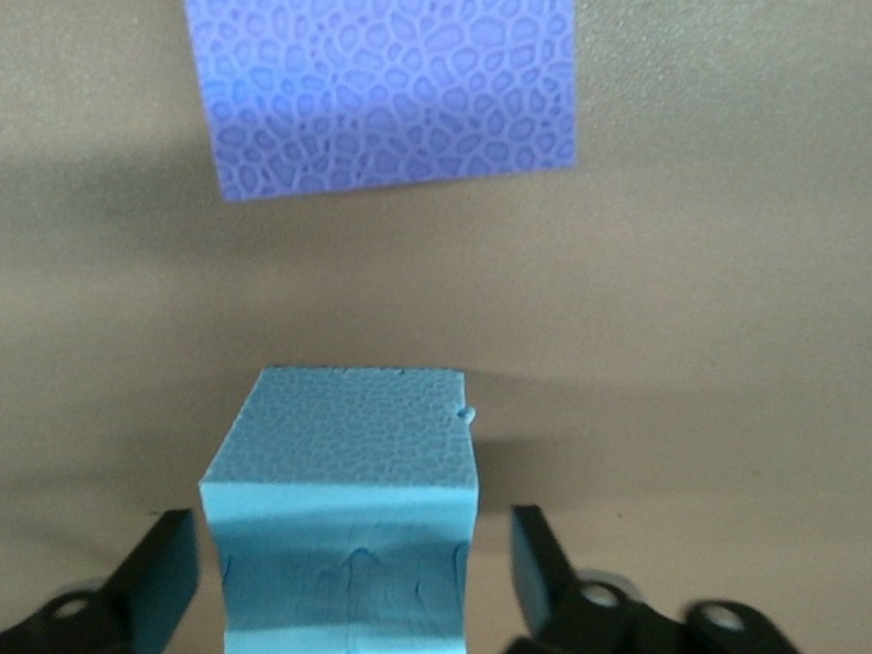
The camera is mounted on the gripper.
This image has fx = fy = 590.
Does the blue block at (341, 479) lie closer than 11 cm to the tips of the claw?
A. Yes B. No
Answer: A
